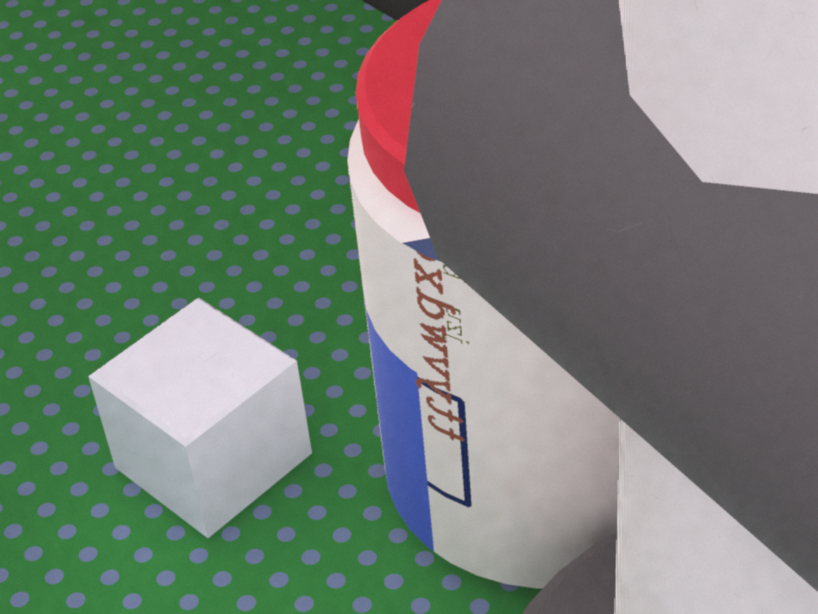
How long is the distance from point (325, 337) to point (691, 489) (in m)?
0.239

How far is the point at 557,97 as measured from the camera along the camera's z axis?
216 millimetres

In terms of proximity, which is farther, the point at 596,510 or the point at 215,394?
the point at 215,394

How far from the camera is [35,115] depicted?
56.1 cm

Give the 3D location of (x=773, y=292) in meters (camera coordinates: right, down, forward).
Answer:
(0.043, -0.002, 0.190)

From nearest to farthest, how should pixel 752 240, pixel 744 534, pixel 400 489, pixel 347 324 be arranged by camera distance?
pixel 752 240, pixel 744 534, pixel 400 489, pixel 347 324

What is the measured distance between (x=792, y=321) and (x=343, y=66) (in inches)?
15.61

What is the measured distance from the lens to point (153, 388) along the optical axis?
0.406m

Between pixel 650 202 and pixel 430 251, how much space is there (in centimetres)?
12.8

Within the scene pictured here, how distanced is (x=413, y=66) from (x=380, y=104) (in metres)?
0.015

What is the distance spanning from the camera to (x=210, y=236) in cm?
50.6

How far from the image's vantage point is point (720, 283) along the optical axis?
0.644ft

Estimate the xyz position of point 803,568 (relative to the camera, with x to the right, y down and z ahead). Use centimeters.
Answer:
(5.1, 3.4, 20.9)

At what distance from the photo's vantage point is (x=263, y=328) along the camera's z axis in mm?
474

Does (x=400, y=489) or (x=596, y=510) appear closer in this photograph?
(x=596, y=510)

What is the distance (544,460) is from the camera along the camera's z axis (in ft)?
1.179

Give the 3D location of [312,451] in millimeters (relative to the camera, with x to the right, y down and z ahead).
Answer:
(-26, 39, 437)

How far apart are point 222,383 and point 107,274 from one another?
106 millimetres

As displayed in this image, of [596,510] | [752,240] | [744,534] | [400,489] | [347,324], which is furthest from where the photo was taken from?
[347,324]

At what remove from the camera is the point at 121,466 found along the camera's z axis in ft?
1.419

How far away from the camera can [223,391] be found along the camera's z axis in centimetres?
40.3

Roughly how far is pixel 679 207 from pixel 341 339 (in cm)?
27.4

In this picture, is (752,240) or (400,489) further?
(400,489)
